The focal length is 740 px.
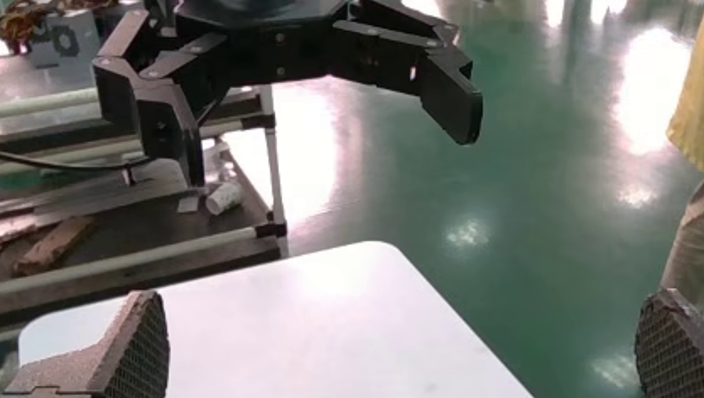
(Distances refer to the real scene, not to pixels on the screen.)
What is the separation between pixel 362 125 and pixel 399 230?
2.969 feet

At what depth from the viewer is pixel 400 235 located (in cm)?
256.9

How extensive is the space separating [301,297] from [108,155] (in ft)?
2.12

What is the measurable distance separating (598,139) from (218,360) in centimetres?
257.7

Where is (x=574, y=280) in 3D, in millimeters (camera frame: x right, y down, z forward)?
(698, 259, 2294)

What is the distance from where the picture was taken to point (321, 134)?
10.892ft

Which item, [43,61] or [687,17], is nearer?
[43,61]

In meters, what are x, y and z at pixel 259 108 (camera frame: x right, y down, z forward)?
(-0.193, -0.184, 1.557)

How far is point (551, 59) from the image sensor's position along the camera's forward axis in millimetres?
4060

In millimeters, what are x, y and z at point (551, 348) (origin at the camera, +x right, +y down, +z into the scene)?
(556, 418, 2024)

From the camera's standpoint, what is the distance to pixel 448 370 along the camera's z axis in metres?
0.93

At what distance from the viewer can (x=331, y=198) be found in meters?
2.81

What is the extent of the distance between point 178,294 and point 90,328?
0.13m

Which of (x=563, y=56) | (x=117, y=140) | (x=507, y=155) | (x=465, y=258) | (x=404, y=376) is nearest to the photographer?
(x=404, y=376)

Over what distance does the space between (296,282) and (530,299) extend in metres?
1.28

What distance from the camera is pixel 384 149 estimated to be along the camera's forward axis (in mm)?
3163

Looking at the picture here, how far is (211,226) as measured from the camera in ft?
6.01

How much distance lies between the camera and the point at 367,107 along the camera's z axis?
11.681ft

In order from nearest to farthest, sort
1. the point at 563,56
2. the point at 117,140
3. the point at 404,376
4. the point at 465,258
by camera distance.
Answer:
the point at 404,376
the point at 117,140
the point at 465,258
the point at 563,56

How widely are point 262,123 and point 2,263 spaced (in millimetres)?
744

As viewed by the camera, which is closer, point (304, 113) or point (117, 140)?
point (117, 140)

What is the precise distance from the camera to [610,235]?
2520 mm
